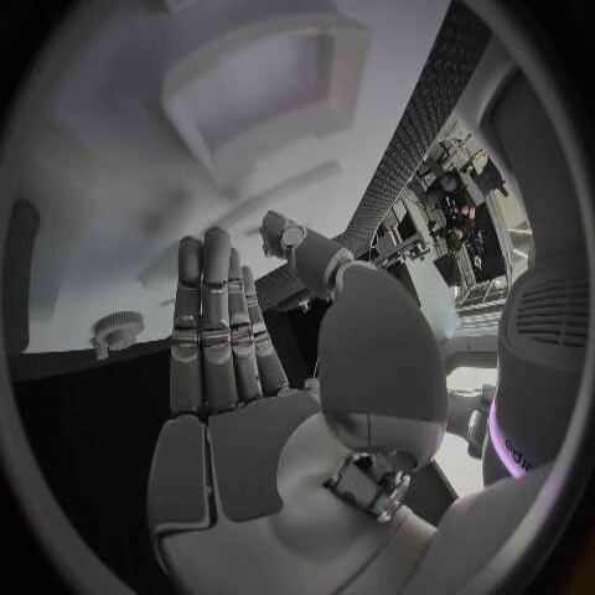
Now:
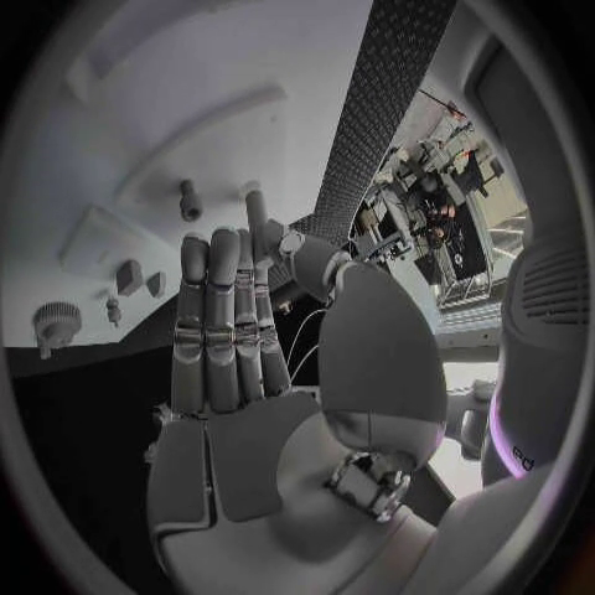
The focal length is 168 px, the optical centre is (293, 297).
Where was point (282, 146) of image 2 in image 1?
[331, 194]
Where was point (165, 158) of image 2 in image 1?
[249, 208]
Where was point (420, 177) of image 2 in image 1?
[440, 176]
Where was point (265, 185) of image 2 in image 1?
[314, 219]
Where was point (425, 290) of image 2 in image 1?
[444, 292]
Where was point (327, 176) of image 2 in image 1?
[359, 205]
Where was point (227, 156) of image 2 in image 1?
[292, 205]
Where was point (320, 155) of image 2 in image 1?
[356, 195]
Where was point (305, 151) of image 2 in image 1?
[346, 194]
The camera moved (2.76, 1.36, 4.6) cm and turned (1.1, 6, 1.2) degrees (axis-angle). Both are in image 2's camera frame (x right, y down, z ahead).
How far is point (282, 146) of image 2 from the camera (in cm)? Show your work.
In image 1: (331, 194)
Lens distortion: too large to triangulate
Depth by eye ≈ 10.6 cm
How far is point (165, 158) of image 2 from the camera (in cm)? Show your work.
In image 1: (249, 208)
Lens distortion: too large to triangulate
Depth by eye ≈ 6.6 cm
